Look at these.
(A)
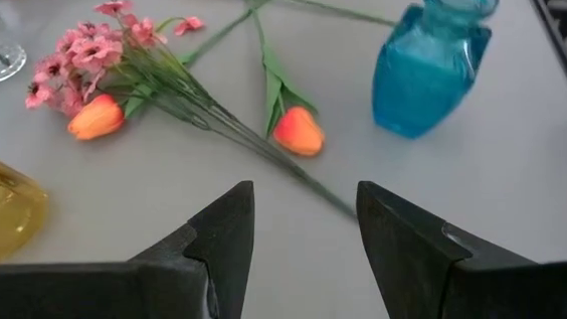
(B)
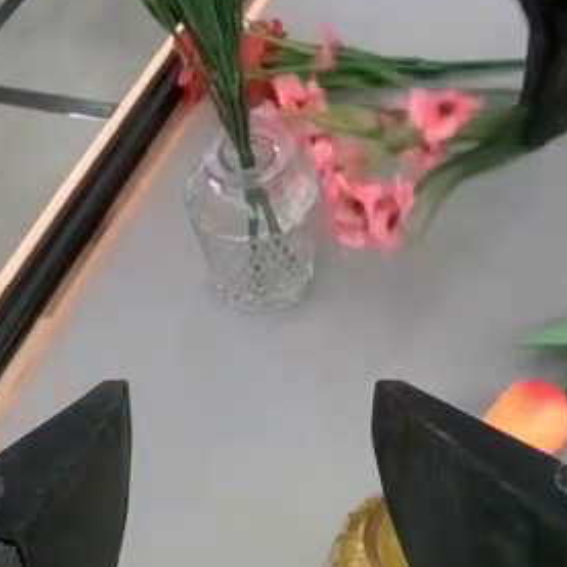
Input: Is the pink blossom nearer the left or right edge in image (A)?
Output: left
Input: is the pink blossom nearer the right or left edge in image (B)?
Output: right
